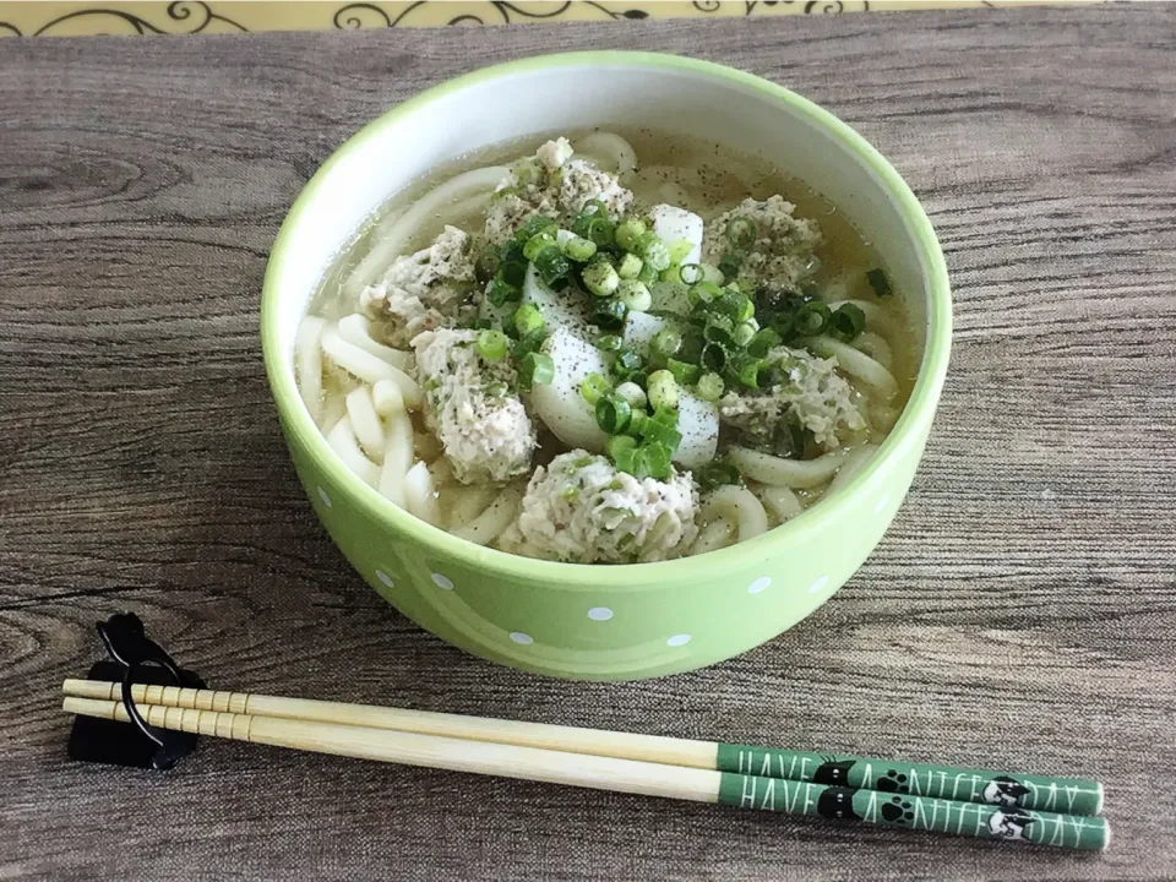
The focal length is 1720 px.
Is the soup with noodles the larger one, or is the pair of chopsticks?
The pair of chopsticks
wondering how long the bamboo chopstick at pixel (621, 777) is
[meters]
0.226 meters
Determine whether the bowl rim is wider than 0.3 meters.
Nope
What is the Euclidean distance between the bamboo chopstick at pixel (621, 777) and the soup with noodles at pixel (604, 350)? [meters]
0.095 meters
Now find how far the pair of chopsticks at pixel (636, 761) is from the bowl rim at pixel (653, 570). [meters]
0.056 meters
